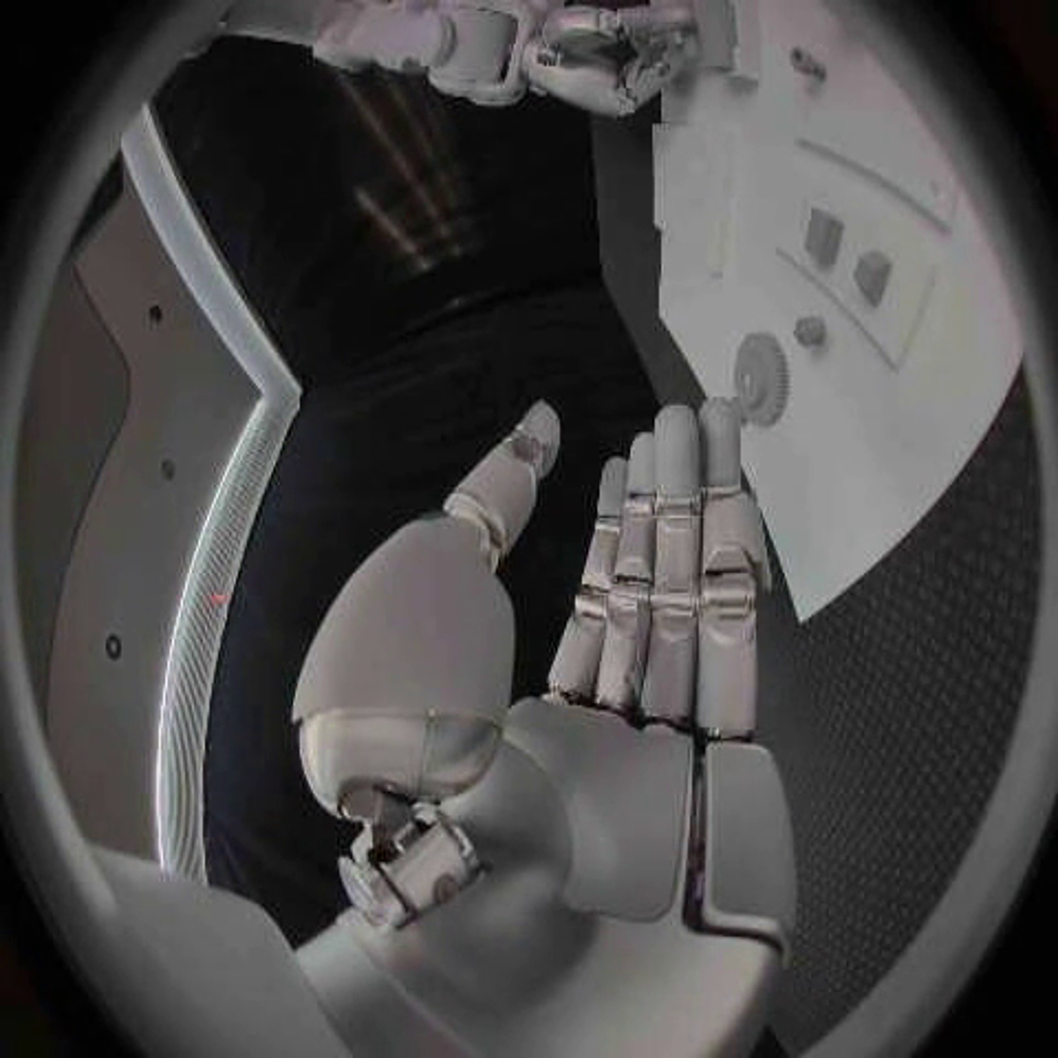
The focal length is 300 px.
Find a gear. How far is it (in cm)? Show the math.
Position in the image: (761, 373)
Opposite edges: (761, 333), (761, 424)
Span in pixels = 424 - 333 = 91 px
True span ≈ 5.2 cm
Distance from the camera = focal length × true span / span in pixels = 300 × 5.2 / 91 = 17.1 cm
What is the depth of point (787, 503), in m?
0.169
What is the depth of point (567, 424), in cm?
65.9
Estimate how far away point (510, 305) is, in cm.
88.5
